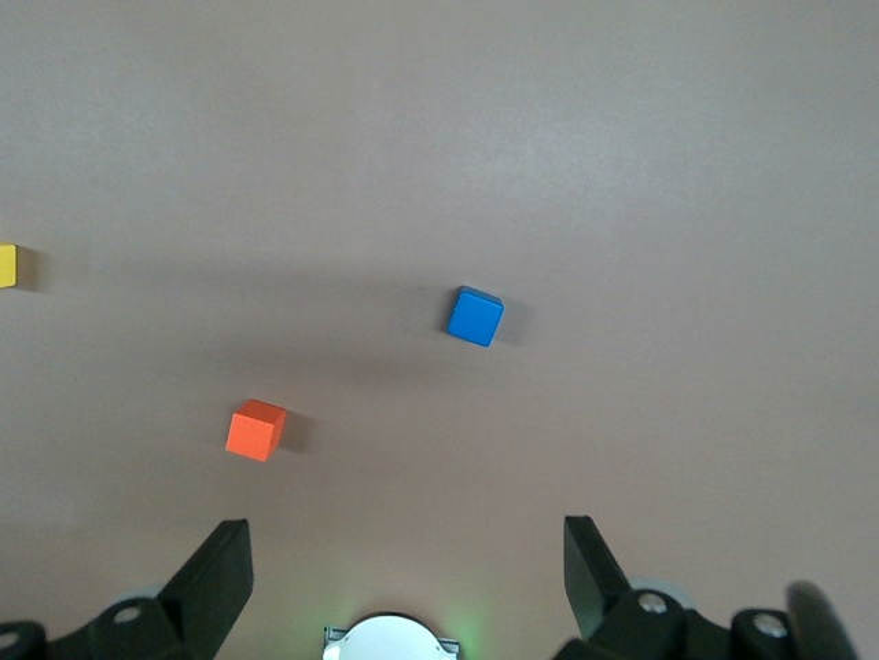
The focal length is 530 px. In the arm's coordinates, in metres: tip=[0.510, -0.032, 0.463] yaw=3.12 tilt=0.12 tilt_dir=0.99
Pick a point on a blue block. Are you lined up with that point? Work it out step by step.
Blue block: at (475, 316)
Where the gripper would land: (455, 296)
Gap right in the image ≈ 0.023 m
Gap up in the image ≈ -0.015 m
Image right, in the arm's axes = (cos(yaw), sin(yaw)) = (cos(3.12), sin(3.12)) = (-1.000, 0.022)
Image up, in the arm's axes = (-sin(yaw), cos(yaw)) = (-0.022, -1.000)
Move = gap right × image right + gap up × image up = 0.023 × (-1.000, 0.022) + (-0.015) × (-0.022, -1.000) = (-0.023, 0.016) m
Target = tip + move = (0.510, -0.032) + (-0.023, 0.016) = (0.487, -0.016) m
Length of the move = √((-0.023)² + 0.016²) = 0.028 m
Lined up (within 0.02 m)? 0.028 ≥ 0.02, so no
